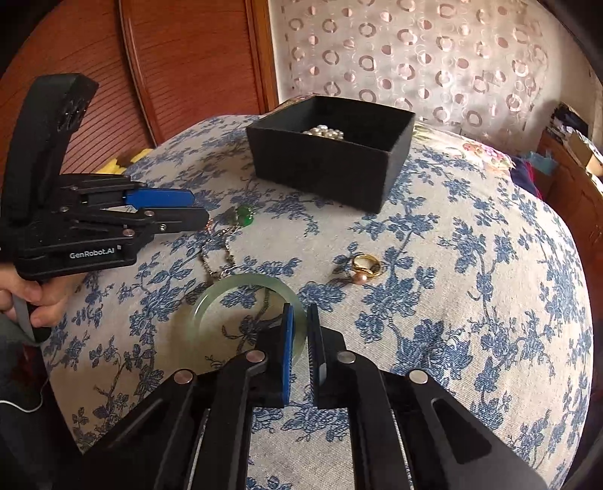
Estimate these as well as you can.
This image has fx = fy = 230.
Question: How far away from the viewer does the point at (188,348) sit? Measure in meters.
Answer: Maybe 0.121 m.

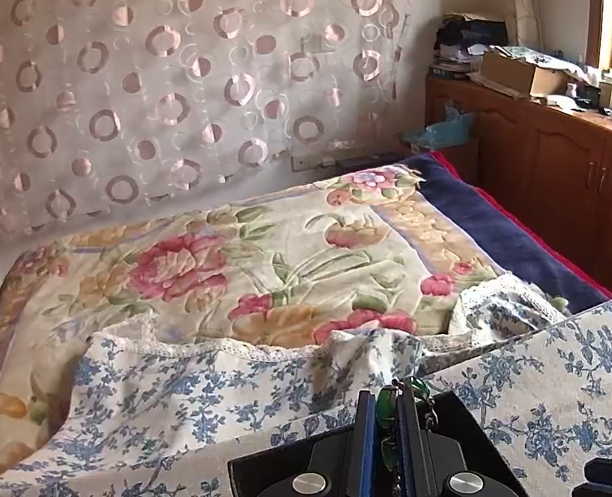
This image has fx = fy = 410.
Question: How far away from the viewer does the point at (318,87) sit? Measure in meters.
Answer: Maybe 1.879 m.

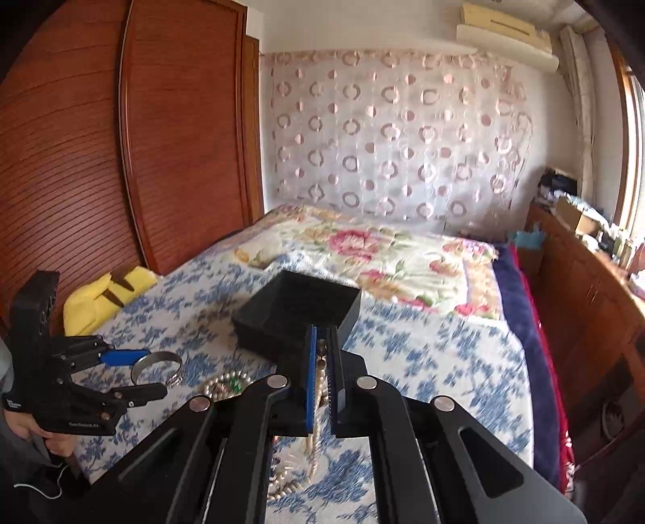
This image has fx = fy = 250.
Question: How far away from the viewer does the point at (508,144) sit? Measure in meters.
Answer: Maybe 1.329 m.

